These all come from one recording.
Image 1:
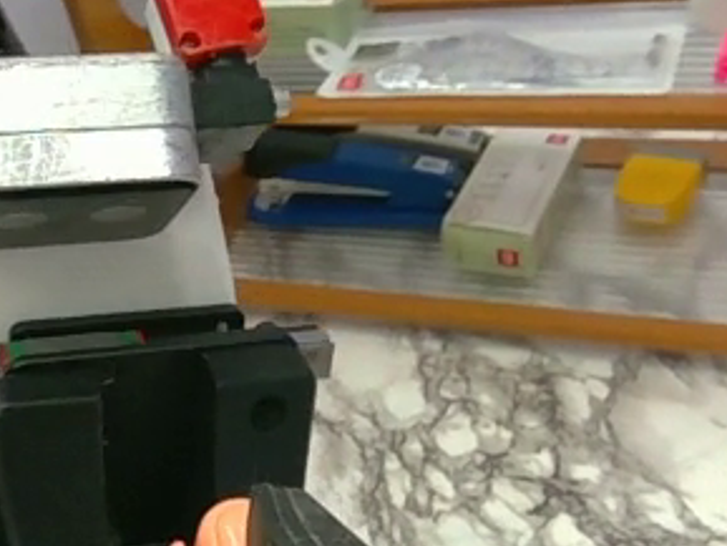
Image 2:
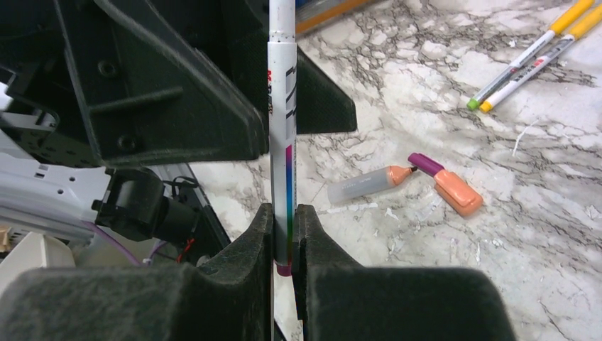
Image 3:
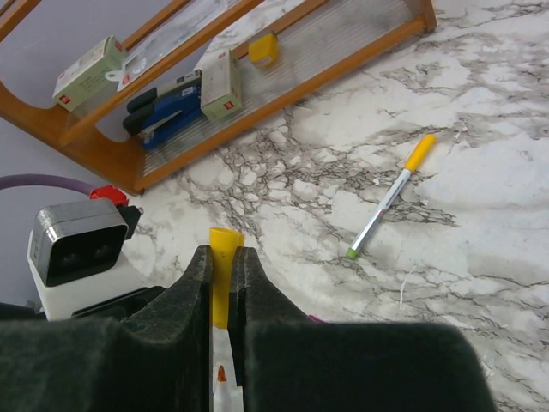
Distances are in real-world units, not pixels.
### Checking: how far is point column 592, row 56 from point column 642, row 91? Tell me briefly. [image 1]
~4.4cm

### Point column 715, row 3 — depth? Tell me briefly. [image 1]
Estimated at 58.2cm.

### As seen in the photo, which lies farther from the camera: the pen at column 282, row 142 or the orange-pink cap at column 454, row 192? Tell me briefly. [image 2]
My answer is the orange-pink cap.

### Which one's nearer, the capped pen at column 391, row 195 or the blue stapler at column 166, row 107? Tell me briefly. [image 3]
Looks like the capped pen.

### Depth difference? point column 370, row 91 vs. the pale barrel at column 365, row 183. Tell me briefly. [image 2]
7.1cm.

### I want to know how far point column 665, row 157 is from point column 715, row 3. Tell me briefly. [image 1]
Best guess: 17.1cm.

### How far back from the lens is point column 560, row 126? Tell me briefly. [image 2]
About 26.8cm from the camera.

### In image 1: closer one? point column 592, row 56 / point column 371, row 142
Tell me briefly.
It looks like point column 592, row 56 is nearer.

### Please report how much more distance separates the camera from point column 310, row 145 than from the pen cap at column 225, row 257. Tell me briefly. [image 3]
Estimated 33.4cm.

